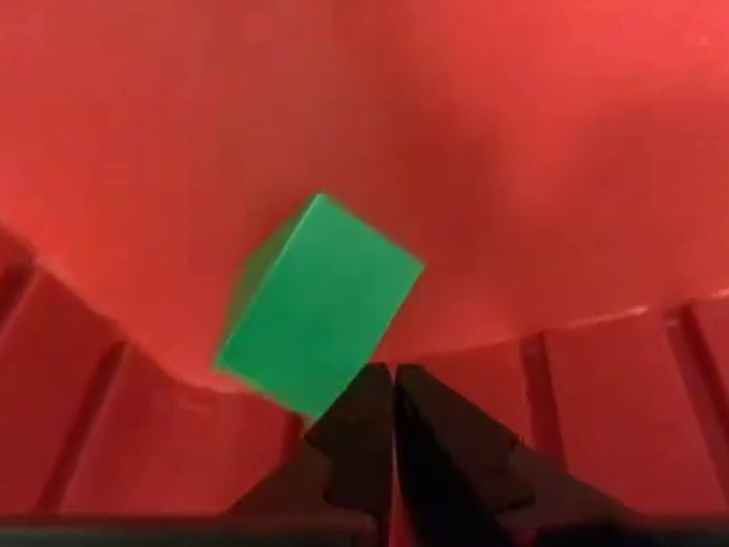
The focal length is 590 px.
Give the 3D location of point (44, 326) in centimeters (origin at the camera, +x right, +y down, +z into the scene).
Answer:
(-7.2, 1.2, 12.8)

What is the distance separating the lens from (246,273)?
13.4 centimetres

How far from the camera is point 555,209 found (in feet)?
0.40

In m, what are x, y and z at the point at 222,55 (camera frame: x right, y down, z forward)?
(-0.025, -0.038, 0.104)

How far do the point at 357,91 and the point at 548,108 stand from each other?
34 millimetres

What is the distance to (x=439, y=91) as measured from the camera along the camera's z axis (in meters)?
0.11

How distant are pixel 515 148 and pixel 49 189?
0.10 m

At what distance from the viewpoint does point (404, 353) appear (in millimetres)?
154

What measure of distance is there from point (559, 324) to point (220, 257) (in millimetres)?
82

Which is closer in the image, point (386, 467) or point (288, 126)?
point (386, 467)

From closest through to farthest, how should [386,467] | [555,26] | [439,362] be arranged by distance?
[386,467] → [555,26] → [439,362]

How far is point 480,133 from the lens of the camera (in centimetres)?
11.1

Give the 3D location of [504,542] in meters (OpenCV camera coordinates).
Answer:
(0.013, 0.024, 0.053)

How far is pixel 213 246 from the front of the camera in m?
0.13

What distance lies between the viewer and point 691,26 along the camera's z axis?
9.6 cm

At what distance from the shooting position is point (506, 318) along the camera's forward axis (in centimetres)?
14.4

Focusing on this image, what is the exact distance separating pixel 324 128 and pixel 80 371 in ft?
0.26

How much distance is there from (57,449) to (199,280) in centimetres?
4.8

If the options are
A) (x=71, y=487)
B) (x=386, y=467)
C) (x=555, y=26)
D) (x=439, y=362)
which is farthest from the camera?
(x=439, y=362)

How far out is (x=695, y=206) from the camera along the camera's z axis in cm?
12.0

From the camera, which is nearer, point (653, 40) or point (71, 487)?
point (653, 40)

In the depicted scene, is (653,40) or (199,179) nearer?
(653,40)
